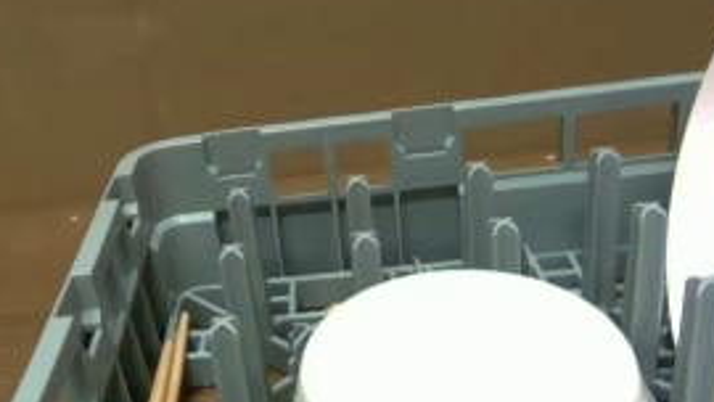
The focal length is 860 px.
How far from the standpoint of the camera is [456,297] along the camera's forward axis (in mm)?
293

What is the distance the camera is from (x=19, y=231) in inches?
23.37

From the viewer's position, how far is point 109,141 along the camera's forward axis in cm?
61.5

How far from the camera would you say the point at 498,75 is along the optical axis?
0.608 m

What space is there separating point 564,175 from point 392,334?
7.56 inches

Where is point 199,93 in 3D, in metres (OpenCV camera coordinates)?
(-0.113, -0.076, 0.602)

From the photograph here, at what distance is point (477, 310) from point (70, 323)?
13.7 cm

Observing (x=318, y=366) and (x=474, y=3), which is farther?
(x=474, y=3)

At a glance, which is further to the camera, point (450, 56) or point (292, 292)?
point (450, 56)

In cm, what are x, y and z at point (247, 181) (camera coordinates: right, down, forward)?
(-5.7, -1.0, 43.9)

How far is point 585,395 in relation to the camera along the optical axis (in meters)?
0.248

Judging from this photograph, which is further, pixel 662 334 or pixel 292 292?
pixel 292 292

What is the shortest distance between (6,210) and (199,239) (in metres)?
0.262

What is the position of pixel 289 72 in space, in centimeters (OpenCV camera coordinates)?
(-4.9, -8.9, 60.0)

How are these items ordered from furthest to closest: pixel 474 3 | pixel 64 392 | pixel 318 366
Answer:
1. pixel 474 3
2. pixel 64 392
3. pixel 318 366

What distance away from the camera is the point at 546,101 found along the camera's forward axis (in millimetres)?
433

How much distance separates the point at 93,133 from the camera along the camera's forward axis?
61.1 centimetres

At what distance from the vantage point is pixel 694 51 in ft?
2.001

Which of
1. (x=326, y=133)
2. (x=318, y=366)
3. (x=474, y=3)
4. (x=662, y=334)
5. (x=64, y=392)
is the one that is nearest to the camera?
(x=318, y=366)

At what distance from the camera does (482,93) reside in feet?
2.010

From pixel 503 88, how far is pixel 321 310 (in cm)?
23.3

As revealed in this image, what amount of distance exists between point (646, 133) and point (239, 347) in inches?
9.75

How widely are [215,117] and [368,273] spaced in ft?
0.821
